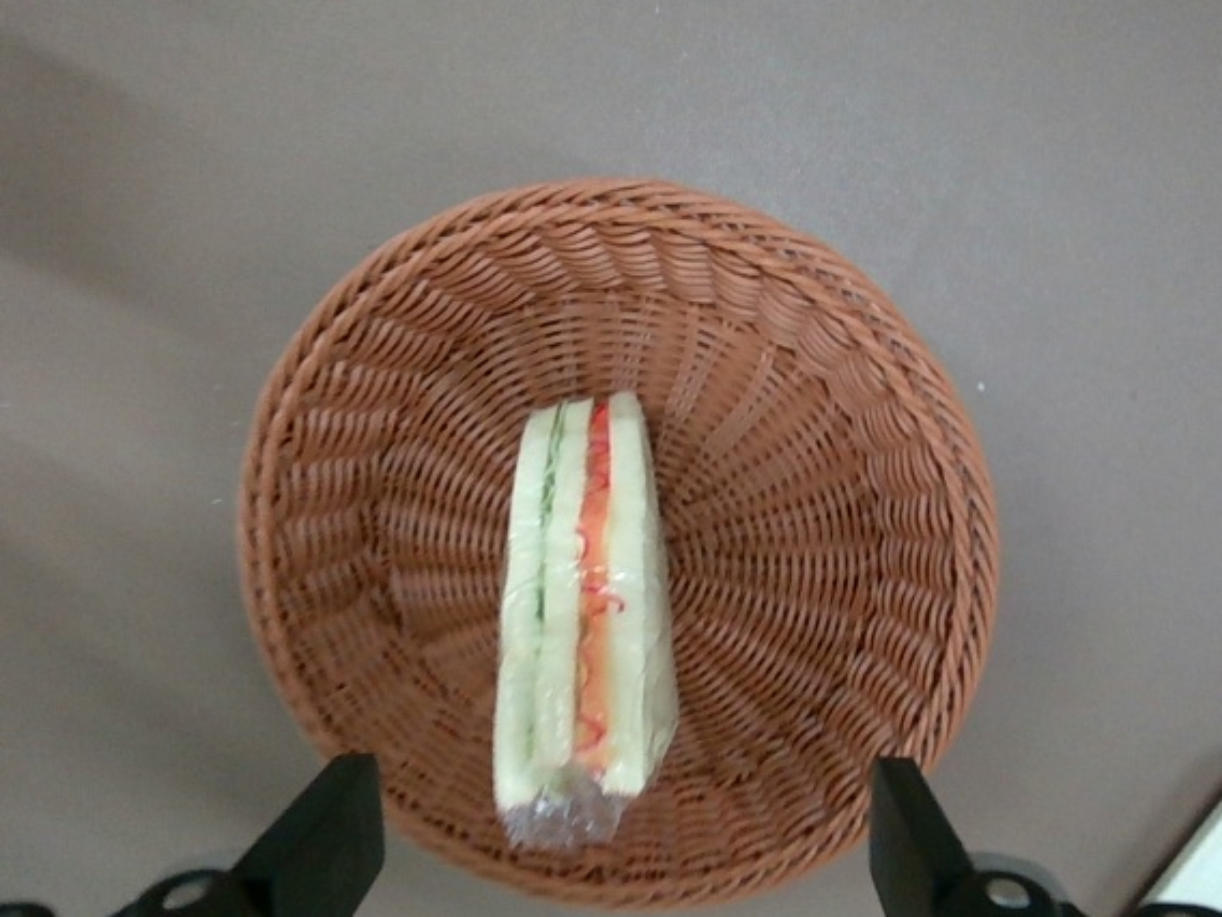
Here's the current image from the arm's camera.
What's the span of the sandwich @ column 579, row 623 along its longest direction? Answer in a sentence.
A ruler laid along the sandwich @ column 579, row 623 would read about 15.6 centimetres.
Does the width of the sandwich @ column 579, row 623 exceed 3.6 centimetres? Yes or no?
yes
